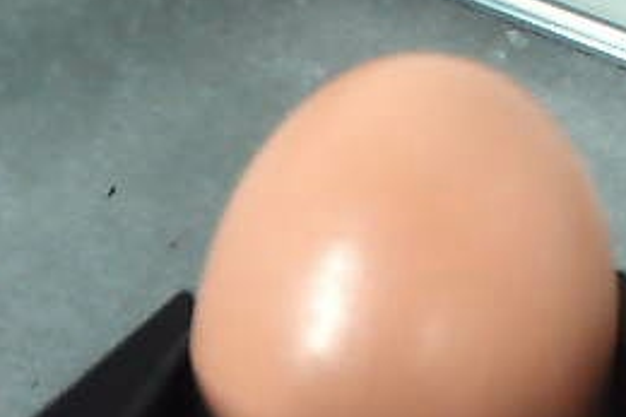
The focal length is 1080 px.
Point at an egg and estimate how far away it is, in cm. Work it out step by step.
Pixel: (408, 321)
Endpoints: (191, 343), (612, 343)
Span in pixels = 612 - 191 = 421 px
Physical span ≈ 3.9 cm
Depth = focal length × physical span / span in pixels = 1080 × 3.9 / 421 = 10.0 cm
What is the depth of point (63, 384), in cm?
42.7
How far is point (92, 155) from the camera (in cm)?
48.7
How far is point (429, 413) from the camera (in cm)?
9.0
